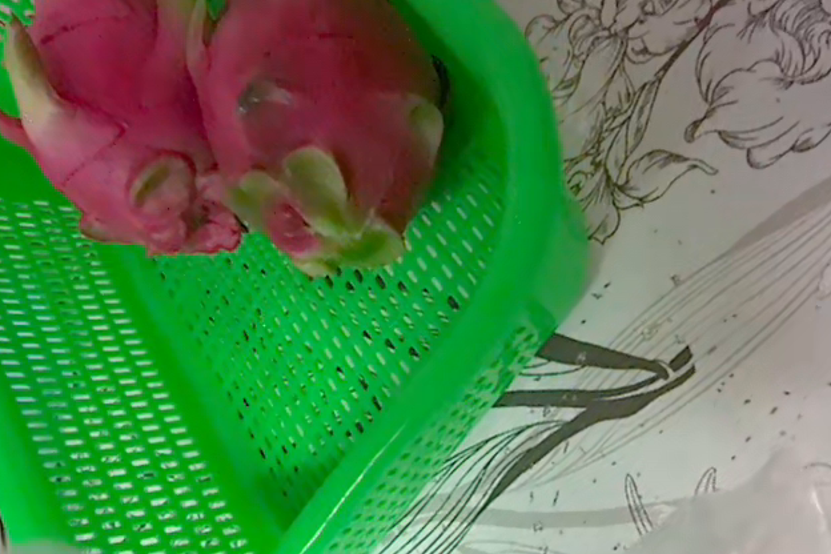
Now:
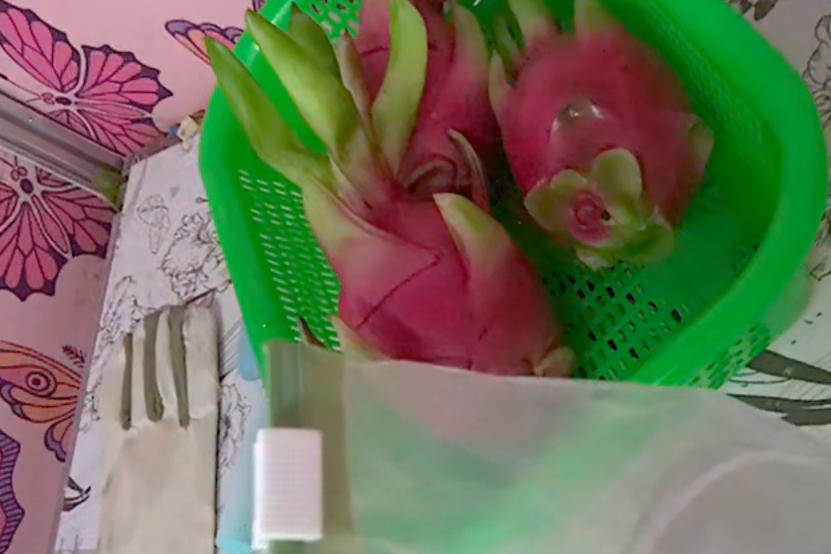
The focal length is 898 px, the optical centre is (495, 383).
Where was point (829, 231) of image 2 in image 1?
[604, 184]
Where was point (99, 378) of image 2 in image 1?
out of view
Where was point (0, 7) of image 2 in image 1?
out of view
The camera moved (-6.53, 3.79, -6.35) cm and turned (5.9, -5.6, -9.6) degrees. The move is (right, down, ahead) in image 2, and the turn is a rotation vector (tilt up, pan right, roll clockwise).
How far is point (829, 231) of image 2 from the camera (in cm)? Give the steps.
Match in image 1: (604, 184)
Lens distortion: small, but non-square pixels can throw off triangulation
Depth: about 39.7 cm
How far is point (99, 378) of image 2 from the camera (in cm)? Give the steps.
Match in image 1: out of view, so can't triangulate
Depth: about 75.9 cm
